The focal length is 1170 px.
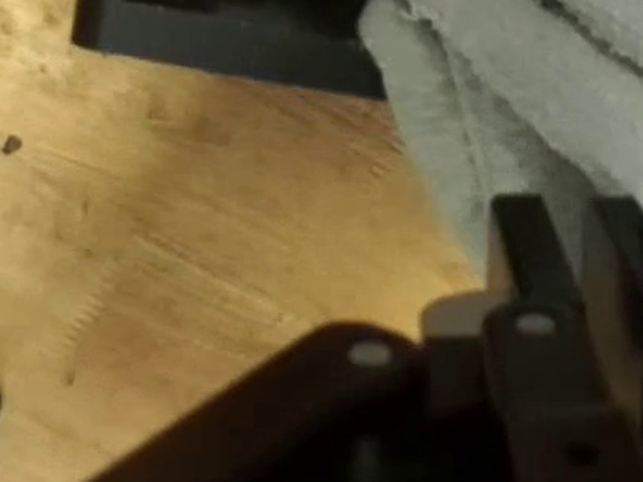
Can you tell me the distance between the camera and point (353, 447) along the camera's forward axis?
4.50 inches

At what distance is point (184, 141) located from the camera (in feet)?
1.164

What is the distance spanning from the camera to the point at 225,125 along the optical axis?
0.354m

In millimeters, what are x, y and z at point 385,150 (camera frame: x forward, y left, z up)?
(362, -20, 28)

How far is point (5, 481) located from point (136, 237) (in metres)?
0.093

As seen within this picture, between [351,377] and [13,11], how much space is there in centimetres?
25.0

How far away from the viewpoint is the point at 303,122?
35.6 centimetres

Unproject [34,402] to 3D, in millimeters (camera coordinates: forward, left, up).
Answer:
(381, 90, -50)

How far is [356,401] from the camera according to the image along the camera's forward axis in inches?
4.49

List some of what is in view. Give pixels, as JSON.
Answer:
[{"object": "black box", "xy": [220, 39]}]

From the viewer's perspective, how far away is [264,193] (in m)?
0.363

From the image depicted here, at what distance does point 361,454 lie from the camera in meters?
0.116

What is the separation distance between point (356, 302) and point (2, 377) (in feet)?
0.372

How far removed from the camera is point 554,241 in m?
0.152
